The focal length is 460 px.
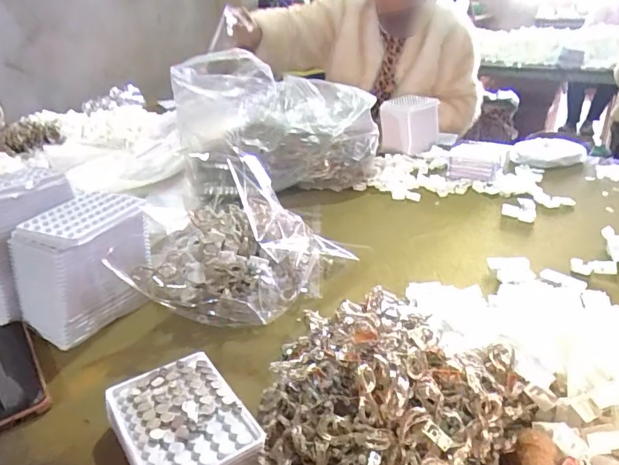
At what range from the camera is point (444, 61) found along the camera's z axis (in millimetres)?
1272

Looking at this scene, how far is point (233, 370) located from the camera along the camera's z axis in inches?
19.18

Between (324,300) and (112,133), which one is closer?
(324,300)

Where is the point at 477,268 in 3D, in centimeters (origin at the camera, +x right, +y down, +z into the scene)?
(24.0, 5.1, 65.9)

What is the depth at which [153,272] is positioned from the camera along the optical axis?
1.655ft

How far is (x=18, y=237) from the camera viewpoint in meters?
0.515

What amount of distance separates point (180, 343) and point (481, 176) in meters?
0.694

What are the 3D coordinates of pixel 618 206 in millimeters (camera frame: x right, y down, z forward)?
(564, -48, 843)

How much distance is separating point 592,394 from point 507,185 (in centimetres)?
60.5

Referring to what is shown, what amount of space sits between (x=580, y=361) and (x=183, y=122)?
0.721m

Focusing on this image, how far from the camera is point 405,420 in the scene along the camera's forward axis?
1.128ft

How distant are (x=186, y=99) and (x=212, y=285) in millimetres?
420

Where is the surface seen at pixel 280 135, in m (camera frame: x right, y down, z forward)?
(-0.055, -0.187, 0.886)

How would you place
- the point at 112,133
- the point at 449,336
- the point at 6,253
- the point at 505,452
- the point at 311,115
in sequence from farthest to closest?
the point at 112,133 > the point at 311,115 > the point at 6,253 > the point at 449,336 > the point at 505,452

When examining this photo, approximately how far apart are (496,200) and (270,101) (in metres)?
0.499

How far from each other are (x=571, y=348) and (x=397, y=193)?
21.38 inches

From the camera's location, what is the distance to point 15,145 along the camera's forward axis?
1200 millimetres

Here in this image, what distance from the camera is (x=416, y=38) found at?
1.314 m

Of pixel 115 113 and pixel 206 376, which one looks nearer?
pixel 206 376

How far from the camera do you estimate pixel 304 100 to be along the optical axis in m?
0.905

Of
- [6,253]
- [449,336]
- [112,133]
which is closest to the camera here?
[449,336]

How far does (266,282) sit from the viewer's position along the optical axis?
0.551 metres

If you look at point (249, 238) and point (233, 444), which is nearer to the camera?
point (233, 444)
